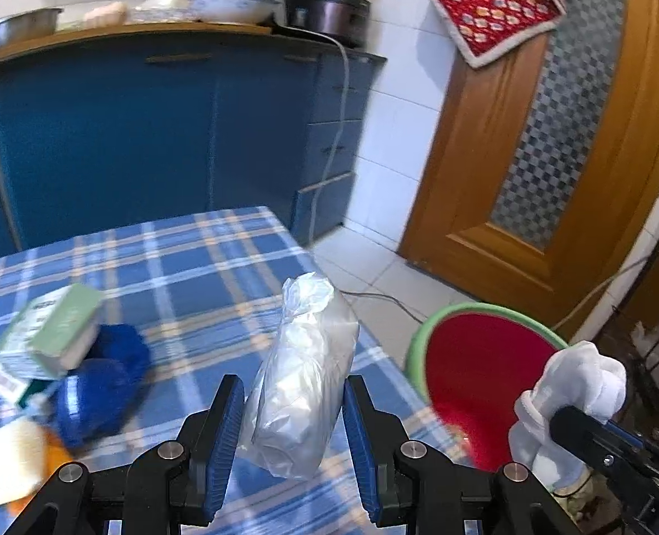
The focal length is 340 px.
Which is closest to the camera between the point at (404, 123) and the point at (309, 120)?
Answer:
point at (309, 120)
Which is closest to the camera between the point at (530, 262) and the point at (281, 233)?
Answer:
point at (281, 233)
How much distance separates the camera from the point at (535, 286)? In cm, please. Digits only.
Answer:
116.7
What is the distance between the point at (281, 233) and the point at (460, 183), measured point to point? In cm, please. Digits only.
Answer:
96.6
